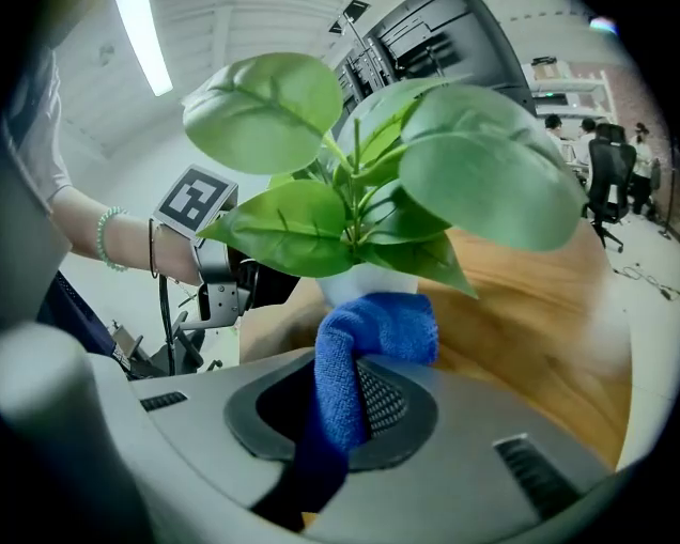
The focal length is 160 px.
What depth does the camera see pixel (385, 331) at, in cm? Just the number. 9.9
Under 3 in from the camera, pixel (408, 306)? No.
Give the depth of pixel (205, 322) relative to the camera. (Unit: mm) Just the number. 124
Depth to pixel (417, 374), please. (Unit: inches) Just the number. 2.6
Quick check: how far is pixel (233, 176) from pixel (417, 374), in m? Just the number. 2.339
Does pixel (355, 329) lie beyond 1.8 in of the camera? Yes.
